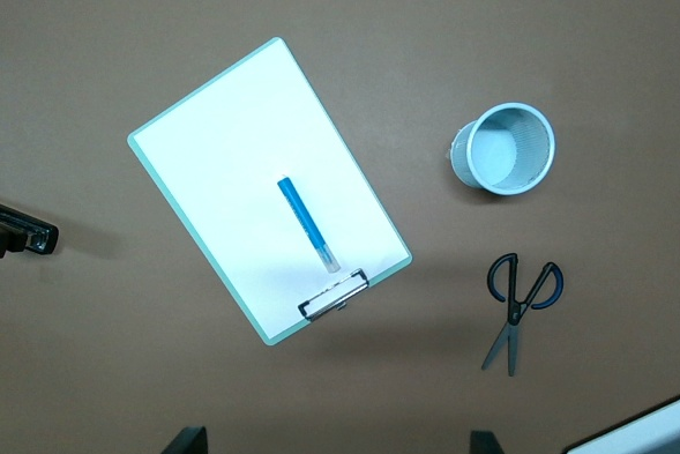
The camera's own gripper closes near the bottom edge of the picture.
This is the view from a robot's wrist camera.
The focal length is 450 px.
Counting only the direction the gripper points, the blue marker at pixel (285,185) is ahead of the jaw tips by 38.6 cm.
Lining the jaws up with the blue marker requires a translation of 8.8 cm to the left and 12.8 cm up.
